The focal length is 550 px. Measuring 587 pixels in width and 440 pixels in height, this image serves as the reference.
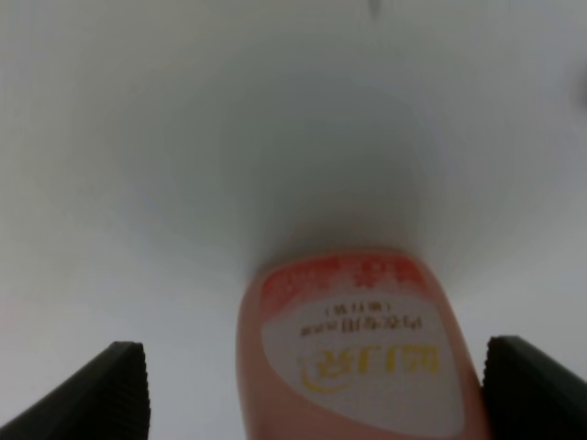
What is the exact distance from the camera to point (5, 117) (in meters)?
0.121

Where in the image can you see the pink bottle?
(359, 339)

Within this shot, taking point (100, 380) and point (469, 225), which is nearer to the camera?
point (100, 380)

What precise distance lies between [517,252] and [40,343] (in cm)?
12.9

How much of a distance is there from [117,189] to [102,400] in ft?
0.167

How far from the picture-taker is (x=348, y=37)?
0.116 m

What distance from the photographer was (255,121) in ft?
0.406

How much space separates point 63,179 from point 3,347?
0.056m

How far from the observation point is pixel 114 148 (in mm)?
126

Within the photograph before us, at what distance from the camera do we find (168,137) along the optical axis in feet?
0.410

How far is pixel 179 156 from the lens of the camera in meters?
0.127

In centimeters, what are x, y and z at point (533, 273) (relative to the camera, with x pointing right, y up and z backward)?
(6.2, -1.3, -14.7)

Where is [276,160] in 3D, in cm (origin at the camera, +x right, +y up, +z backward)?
(-0.5, 1.4, -12.9)

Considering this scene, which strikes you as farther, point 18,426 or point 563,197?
point 563,197

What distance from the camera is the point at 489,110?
12.5 cm

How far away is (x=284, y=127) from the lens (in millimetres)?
125

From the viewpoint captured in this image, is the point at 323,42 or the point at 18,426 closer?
the point at 18,426
